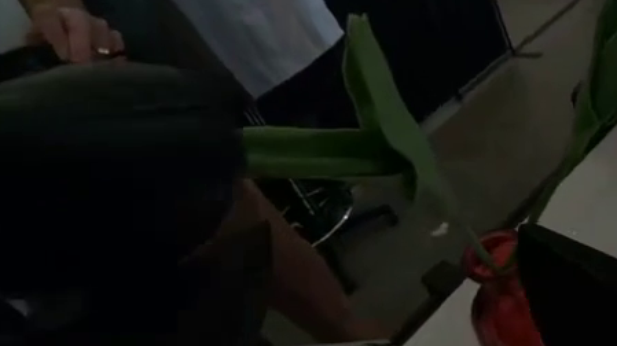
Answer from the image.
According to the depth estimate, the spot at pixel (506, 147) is 1.98 metres from the camera.
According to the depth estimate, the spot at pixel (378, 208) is 2.07 metres from the camera.
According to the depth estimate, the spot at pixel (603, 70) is 0.14 metres from the camera.
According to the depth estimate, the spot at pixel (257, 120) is 2.21 metres from the camera.
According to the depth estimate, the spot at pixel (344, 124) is 2.41 metres from the camera.
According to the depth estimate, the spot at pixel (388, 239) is 1.88 metres from the camera.
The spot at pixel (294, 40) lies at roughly 2.13 metres from the camera.
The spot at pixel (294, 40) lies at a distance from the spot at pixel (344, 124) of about 0.53 metres.
